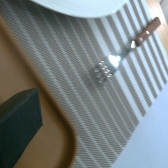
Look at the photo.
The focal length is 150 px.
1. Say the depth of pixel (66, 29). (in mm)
About 163 millimetres.
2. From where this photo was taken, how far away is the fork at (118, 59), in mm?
206 millimetres.
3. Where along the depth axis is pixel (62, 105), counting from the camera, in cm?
Somewhere near 15.5 centimetres.
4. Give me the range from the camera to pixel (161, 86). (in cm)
Around 27.0 centimetres.
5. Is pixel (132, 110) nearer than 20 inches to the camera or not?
Yes
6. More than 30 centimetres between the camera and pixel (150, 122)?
No
